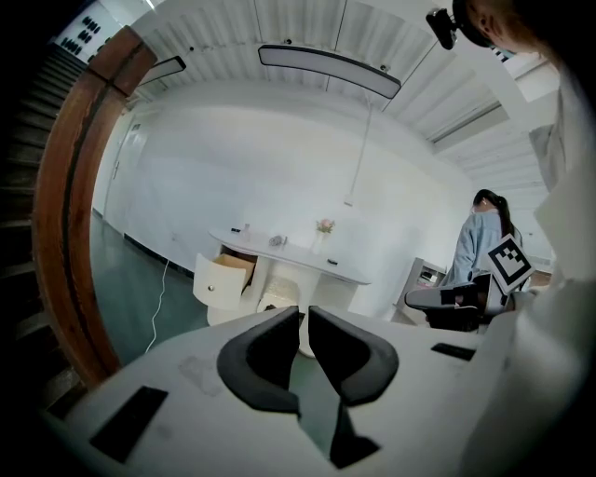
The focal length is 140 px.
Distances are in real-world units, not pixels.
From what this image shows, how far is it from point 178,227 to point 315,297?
1.638 meters

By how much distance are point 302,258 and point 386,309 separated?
1.317 m

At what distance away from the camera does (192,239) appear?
1.324m

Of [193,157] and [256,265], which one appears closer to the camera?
[256,265]

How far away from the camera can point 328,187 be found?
1.288 metres

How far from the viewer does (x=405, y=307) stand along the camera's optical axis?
1.223 m

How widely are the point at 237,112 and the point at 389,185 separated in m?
1.875

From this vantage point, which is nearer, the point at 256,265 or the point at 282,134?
the point at 256,265

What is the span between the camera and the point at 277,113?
1210mm

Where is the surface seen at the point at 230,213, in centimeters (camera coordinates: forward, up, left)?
(130.3, 23.6, 70.1)

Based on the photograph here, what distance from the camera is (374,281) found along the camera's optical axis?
1.369 metres

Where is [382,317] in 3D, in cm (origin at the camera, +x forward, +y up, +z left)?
(140.8, -94.8, -96.3)

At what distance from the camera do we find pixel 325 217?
4.302ft

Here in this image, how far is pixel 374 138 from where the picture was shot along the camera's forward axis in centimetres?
123.9

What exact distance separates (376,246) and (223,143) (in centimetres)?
193.9

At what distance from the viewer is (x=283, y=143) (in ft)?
4.080

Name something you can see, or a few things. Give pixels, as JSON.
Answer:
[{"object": "table", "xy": [300, 258]}]
